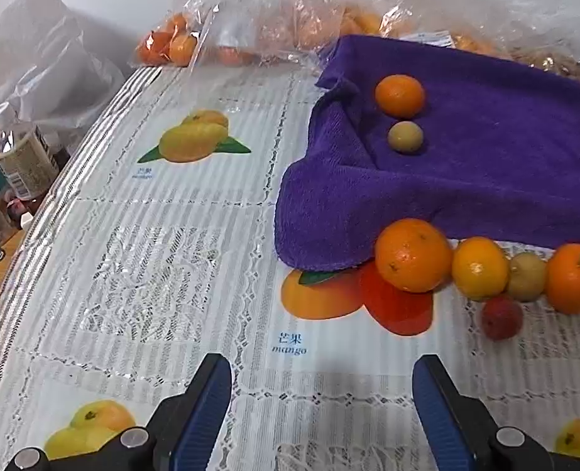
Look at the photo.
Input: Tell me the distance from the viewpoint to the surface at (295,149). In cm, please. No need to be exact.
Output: 28 cm
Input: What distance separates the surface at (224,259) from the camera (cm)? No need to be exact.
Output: 22 cm
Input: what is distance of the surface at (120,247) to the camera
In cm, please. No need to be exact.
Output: 23 cm
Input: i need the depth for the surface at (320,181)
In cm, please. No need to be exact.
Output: 21 cm
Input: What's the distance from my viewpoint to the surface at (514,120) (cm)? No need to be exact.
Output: 30 cm
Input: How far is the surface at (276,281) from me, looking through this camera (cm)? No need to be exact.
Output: 21 cm
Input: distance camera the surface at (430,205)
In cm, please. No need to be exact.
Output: 21 cm
